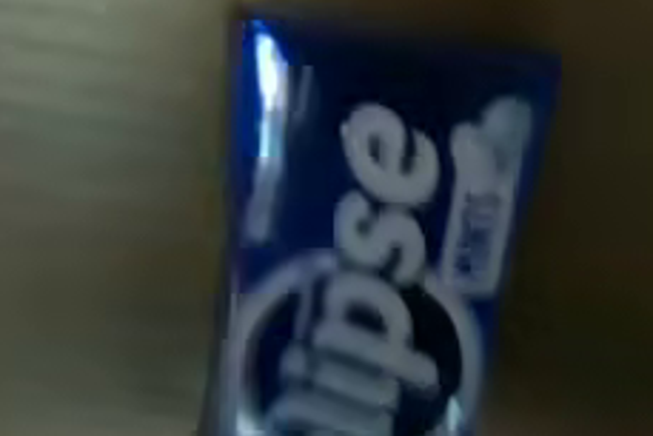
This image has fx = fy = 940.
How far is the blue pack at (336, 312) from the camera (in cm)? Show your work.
Real size: about 3.1 cm
Edges: (225, 298), (494, 332)
Apparent size = sqrt((494 - 225)^2 + (332 - 298)^2) = 271 px
Depth = focal length * real size / apparent size = 940 * 3.1 / 271 = 10.8 cm
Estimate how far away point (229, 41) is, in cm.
12.4
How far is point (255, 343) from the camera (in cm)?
10.5
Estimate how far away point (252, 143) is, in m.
0.102
